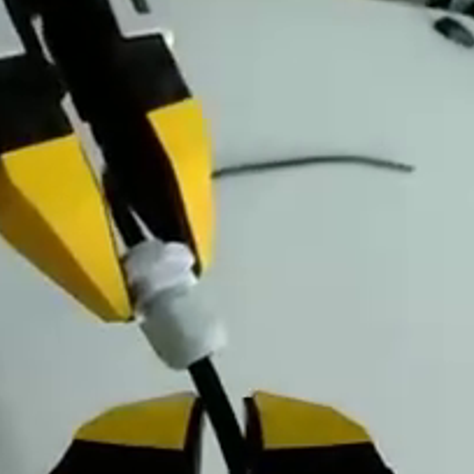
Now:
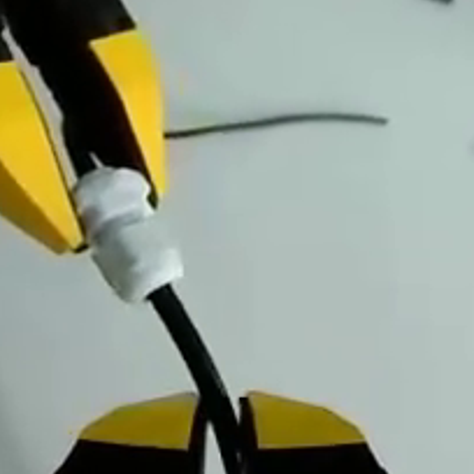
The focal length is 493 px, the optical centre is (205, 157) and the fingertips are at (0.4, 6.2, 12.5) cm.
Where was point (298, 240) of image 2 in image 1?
[311, 285]
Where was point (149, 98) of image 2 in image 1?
[200, 168]
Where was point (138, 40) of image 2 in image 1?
[193, 109]
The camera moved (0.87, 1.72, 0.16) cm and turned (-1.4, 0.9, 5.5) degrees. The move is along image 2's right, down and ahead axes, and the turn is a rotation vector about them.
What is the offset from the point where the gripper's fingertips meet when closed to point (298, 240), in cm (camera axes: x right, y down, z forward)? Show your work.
In image 1: (311, 285)
Lens distortion: too large to triangulate
Depth by eye ≈ 34.1 cm
Right of the camera ≈ 6.6 cm
Down from the camera ≈ 5.8 cm
Offset = (right, down, depth) − fingertips = (6.6, 5.8, 34.1) − (0.4, 6.2, 12.5) = (6.2, -0.4, 21.6) cm
Between the fingers? no
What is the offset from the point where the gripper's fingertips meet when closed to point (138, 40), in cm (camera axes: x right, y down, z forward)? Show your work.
In image 1: (193, 109)
Lens distortion: small
Corrected for the turn = (193, 109) rotated by (1.4, -0.9, -5.5) degrees = (180, 99)
Shift in y = 99 − 40 = 59 px
Pixels from centre = 99 − 157 = -58 px
Depth = (focal length × move down − pixels from centre × move ahead) / shift = (493 × 1.72 − (-58) × 0.16) / 59 = (847.96 − (-9.28)) / 59 = 857.24 / 59 = 14.5 cm
Right of the camera = (x − centre x) × depth / focal length = (138 − 205) × 14.5 / 493 = -2.0 cm
Down from the camera = (y − centre y) × depth / focal length = (40 − 157) × 14.5 / 493 = -3.4 cm
Offset = (right, down, depth) − fingertips = (-2.0, -3.4, 14.5) − (0.4, 6.2, 12.5) = (-2.4, -9.6, 2.0) cm
Between the fingers? no
